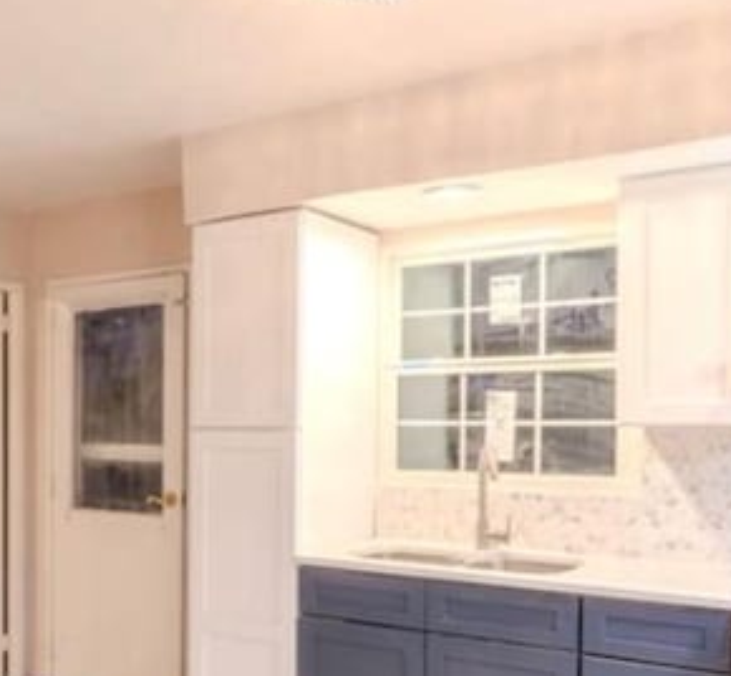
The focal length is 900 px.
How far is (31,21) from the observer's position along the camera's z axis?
264cm

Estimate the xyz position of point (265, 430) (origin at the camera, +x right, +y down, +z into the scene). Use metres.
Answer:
(-0.35, 0.34, 3.26)

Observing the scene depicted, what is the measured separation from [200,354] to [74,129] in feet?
3.11

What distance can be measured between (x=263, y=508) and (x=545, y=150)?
1.57m

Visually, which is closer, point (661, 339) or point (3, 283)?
point (661, 339)

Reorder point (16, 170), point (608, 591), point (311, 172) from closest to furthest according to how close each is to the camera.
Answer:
point (608, 591) → point (311, 172) → point (16, 170)

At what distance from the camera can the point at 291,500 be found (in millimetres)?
3173

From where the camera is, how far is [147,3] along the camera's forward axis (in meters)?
2.51

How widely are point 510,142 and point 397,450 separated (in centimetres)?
134

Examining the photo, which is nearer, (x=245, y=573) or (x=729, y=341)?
(x=729, y=341)

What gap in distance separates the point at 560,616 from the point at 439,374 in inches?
47.8

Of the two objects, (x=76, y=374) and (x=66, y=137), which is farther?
(x=76, y=374)

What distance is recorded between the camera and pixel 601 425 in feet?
10.2

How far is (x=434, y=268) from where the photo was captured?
3594 mm

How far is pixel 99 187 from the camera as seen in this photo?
4.45 metres

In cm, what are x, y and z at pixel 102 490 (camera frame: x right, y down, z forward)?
(-129, 78, 453)

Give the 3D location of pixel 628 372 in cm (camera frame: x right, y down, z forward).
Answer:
(83, 11, 275)

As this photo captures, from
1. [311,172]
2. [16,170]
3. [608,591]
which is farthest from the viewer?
[16,170]

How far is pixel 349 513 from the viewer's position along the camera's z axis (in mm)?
3394

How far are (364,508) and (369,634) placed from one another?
2.11 feet

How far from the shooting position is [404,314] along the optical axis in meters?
3.65

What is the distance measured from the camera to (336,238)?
3437 mm

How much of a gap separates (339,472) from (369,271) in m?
0.81
